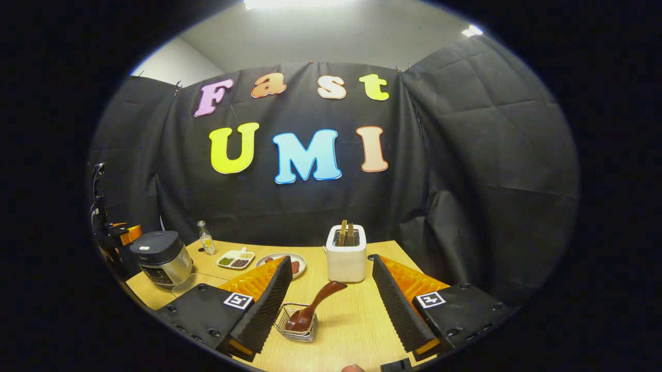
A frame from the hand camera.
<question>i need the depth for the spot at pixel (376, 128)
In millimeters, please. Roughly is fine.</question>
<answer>Depth: 967 millimeters.</answer>
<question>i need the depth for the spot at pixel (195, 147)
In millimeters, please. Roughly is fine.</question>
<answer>Depth: 802 millimeters.</answer>
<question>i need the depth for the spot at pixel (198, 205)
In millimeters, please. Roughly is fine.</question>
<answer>Depth: 819 millimeters.</answer>
